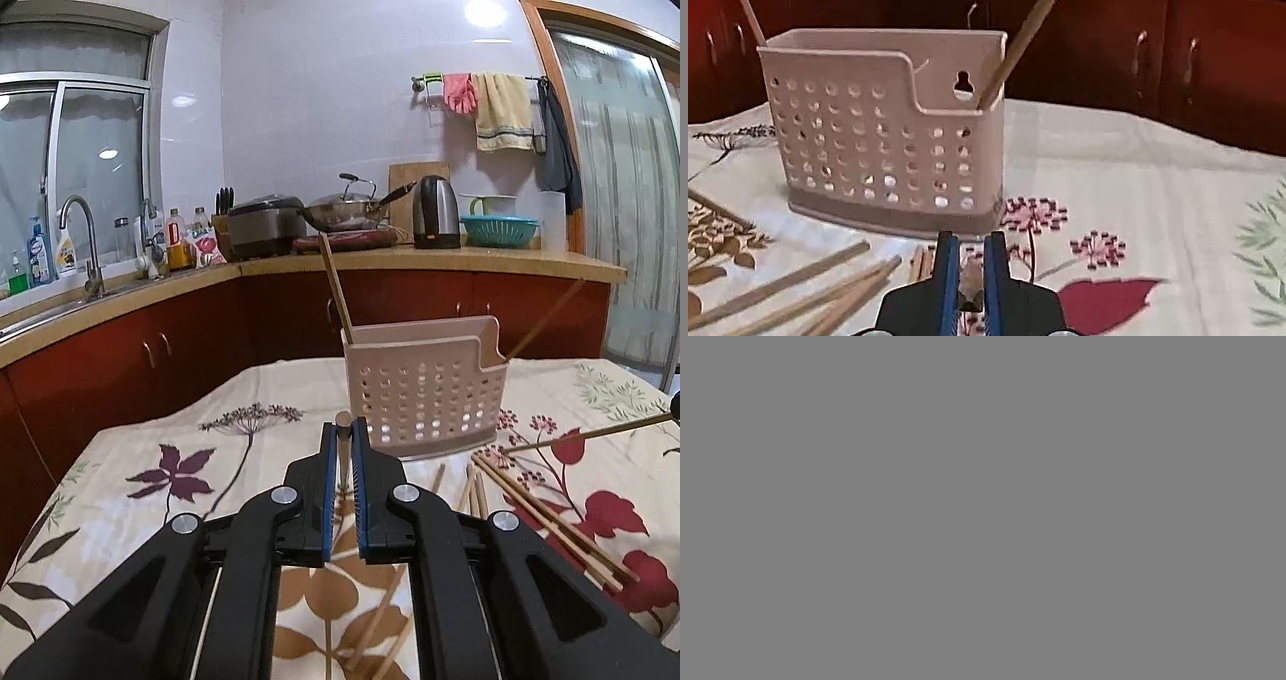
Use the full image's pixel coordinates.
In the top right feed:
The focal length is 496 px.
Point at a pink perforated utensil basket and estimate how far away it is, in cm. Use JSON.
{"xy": [882, 130], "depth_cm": 34.6}
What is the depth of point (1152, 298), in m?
0.298
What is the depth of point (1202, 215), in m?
0.378
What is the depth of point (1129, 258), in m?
0.338
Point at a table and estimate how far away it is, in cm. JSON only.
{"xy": [1213, 218], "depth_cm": 37.3}
